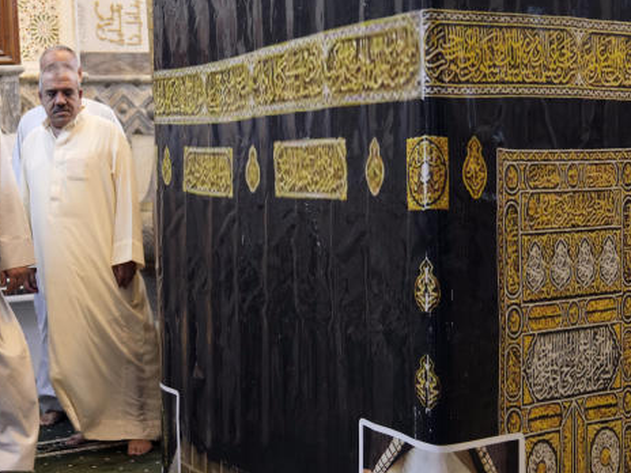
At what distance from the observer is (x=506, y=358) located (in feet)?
6.10

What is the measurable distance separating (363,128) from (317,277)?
1.10 ft

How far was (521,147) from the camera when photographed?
73.0 inches

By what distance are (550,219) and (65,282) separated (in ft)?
7.40

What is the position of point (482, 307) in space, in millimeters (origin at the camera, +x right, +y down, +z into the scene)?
(275, 118, 1821)

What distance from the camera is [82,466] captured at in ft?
11.4

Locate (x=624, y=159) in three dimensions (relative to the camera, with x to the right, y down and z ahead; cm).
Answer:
(56, -14, 200)

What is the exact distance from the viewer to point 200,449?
8.39ft

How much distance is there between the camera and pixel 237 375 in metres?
2.39

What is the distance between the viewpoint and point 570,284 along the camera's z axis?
1.93m

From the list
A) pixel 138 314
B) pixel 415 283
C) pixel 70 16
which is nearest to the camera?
pixel 415 283

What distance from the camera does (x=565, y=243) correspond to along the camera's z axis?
6.32 feet

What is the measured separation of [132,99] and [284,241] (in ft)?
12.4

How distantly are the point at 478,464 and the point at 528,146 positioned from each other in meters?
0.54

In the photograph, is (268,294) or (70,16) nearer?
(268,294)

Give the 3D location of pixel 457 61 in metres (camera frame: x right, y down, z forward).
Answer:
(0.23, -0.28, 1.77)

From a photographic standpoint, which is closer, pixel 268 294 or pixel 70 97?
pixel 268 294

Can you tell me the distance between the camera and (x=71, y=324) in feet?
12.2

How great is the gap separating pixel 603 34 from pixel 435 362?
0.67m

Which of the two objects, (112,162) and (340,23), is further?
(112,162)

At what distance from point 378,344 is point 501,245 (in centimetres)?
28

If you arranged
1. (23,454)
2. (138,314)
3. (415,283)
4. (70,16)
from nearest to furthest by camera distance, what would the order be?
1. (415,283)
2. (23,454)
3. (138,314)
4. (70,16)

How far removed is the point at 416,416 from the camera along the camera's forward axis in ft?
5.94
